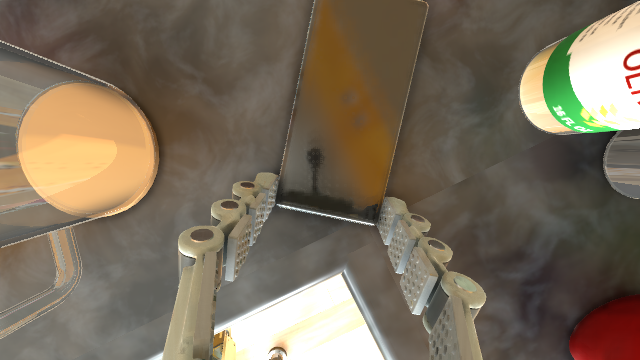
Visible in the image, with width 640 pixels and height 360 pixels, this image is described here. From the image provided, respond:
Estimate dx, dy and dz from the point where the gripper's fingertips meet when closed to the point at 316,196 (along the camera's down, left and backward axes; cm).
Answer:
(-0.9, 0.8, -0.9)

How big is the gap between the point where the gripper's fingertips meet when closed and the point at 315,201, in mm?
14

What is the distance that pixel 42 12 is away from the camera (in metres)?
0.169

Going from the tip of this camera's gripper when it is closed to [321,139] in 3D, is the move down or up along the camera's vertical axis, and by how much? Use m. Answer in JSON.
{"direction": "up", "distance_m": 0.045}

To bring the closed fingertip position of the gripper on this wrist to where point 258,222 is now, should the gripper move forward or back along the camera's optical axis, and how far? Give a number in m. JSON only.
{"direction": "back", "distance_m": 0.024}

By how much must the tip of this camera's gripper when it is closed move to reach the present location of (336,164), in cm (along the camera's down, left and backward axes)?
(-2.9, -0.5, -0.8)

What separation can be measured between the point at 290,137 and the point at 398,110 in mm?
71

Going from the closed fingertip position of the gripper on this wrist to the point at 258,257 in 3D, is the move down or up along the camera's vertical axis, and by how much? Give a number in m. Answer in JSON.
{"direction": "down", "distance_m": 0.041}

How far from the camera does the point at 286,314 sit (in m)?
1.150

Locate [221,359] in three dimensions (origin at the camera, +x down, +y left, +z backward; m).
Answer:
(0.589, 0.323, -0.795)

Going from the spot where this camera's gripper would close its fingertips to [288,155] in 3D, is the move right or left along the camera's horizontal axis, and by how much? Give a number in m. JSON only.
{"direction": "left", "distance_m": 0.026}

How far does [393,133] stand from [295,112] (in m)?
0.064

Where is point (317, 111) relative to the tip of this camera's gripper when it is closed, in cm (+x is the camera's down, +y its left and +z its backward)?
(-6.3, 0.7, -0.5)

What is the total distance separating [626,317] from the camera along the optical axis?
17.8 centimetres

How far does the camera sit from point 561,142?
184 millimetres

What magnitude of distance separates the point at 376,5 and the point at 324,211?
0.132 meters

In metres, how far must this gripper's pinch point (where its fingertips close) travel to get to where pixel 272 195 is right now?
0.037

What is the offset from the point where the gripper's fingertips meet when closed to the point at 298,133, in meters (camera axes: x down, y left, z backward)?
(-0.049, 0.019, -0.006)

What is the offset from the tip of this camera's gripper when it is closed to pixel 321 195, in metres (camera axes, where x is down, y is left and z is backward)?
(-0.009, 0.005, -0.009)

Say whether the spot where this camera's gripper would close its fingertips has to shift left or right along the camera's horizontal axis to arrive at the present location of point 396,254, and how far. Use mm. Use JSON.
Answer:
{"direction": "right", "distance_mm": 35}
